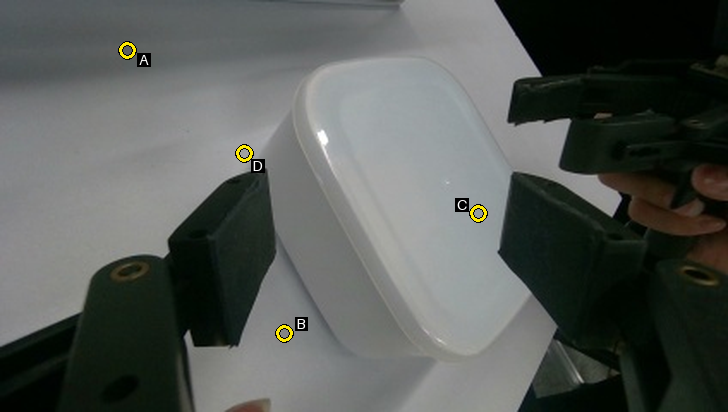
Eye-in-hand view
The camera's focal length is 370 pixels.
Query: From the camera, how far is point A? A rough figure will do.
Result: 168 millimetres
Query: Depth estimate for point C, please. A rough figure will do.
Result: 170 millimetres
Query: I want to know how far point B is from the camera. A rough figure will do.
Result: 161 millimetres
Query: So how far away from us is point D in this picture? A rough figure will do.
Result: 184 millimetres
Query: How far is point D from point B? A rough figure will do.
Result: 88 millimetres
